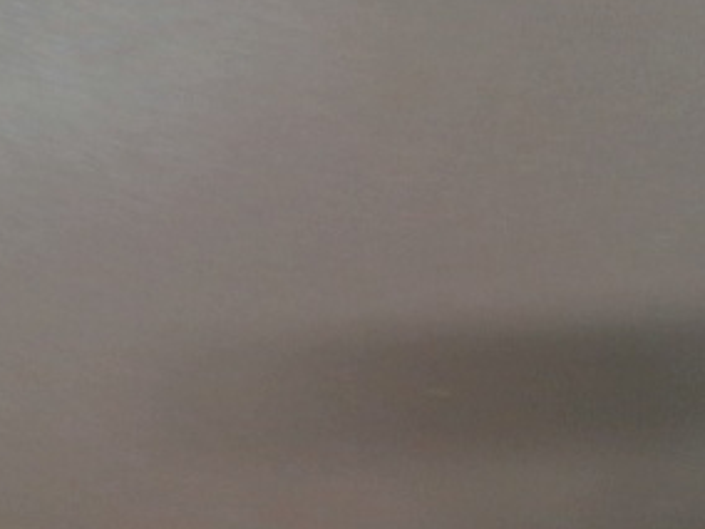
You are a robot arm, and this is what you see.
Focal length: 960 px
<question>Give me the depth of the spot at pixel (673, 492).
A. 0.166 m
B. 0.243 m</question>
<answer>B</answer>
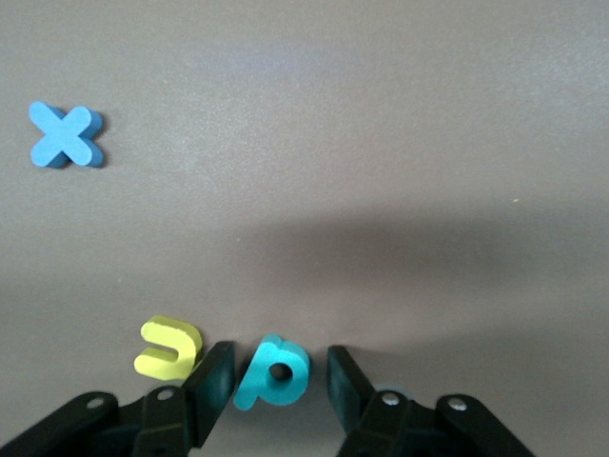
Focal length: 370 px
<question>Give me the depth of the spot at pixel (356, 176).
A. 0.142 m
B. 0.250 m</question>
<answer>A</answer>
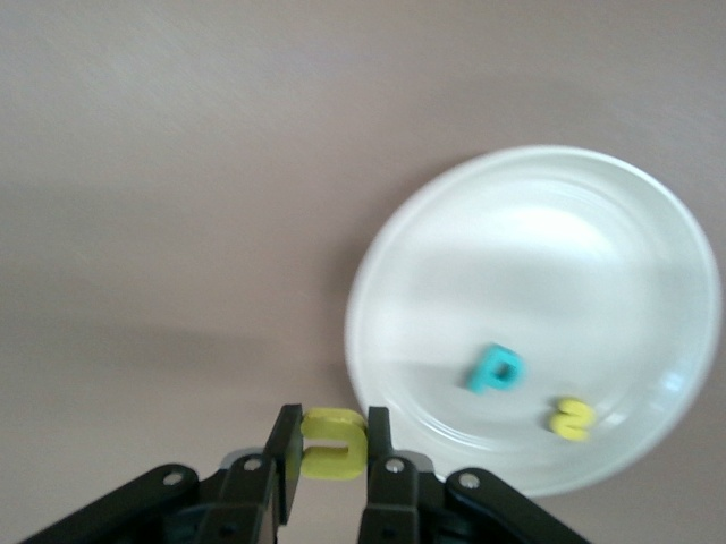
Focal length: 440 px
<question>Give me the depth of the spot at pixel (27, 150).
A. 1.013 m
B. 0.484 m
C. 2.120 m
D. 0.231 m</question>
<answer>D</answer>
